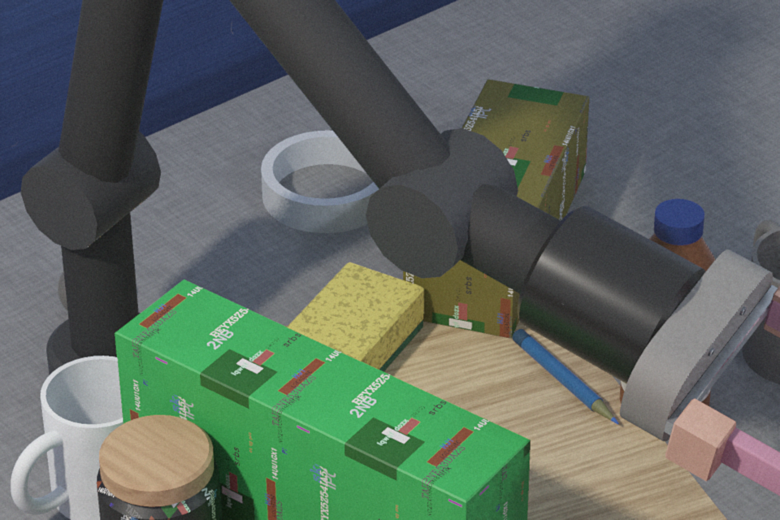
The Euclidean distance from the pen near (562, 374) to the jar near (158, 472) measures 0.35 metres.
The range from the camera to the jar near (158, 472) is 1.35 metres.
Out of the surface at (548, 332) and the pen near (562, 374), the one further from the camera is the pen near (562, 374).
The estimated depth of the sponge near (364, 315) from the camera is 1.62 metres.
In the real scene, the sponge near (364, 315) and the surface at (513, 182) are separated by 0.28 metres, point to point.
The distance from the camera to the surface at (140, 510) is 1.35 metres.
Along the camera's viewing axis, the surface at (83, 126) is 1.47 metres out.
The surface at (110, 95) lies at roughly 1.45 metres from the camera.
